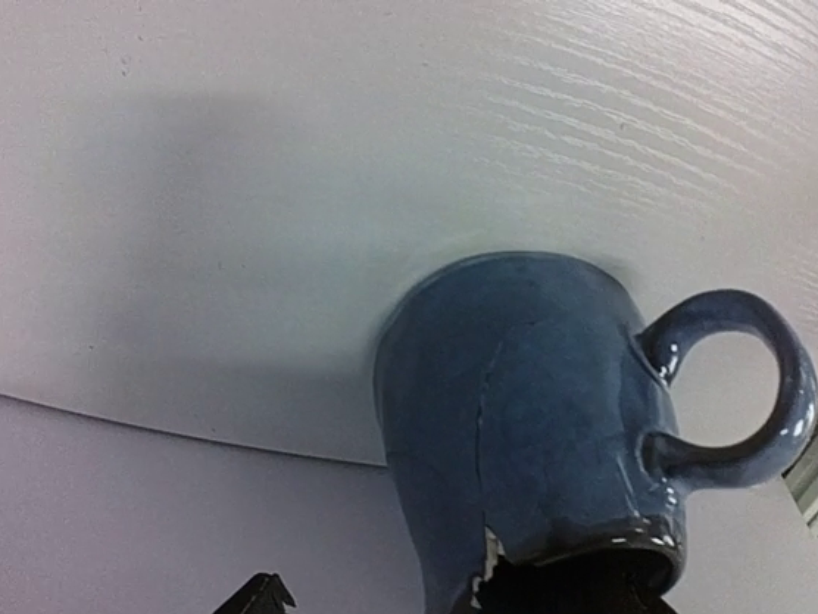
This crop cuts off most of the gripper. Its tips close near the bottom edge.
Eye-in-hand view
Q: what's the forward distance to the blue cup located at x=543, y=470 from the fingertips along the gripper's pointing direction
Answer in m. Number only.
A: 0.018
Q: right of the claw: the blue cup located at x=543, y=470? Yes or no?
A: yes
